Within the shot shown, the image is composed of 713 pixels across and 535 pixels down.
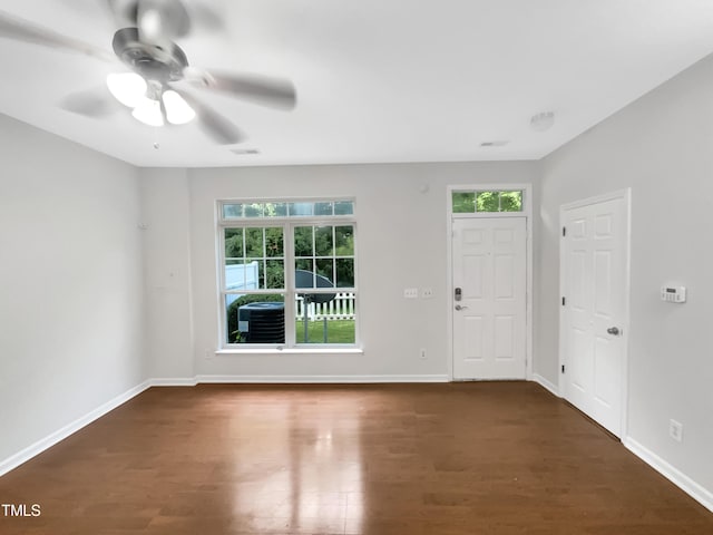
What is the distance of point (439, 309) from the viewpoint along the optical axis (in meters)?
3.80

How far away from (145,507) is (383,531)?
149cm

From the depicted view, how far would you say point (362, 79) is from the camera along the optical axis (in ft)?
6.45

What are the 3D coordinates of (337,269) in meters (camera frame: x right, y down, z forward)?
(-0.25, 0.02, 3.96)

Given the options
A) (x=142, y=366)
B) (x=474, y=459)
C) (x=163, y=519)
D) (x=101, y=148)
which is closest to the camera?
(x=163, y=519)

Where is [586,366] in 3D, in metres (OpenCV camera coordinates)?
(2.17, 0.93, 2.98)

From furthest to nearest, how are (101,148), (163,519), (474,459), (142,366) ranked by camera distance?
(142,366) → (101,148) → (474,459) → (163,519)

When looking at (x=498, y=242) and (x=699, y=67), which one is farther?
(x=498, y=242)

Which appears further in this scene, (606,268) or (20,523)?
(606,268)

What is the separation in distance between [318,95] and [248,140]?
1.14 m

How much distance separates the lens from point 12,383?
2.39 meters

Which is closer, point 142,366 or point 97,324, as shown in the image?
point 97,324

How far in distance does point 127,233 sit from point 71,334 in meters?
1.21

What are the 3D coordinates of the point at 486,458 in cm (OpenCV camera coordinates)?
(98, 144, 238)

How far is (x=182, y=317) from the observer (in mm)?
3850

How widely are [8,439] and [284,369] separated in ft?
7.56

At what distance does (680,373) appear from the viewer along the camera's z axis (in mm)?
2057

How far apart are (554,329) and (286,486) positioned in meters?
3.06

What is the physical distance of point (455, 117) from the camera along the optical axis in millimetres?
2523

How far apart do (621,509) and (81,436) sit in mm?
4130

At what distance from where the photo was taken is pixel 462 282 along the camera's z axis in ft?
12.4

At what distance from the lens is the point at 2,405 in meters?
2.32

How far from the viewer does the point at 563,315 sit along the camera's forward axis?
330cm
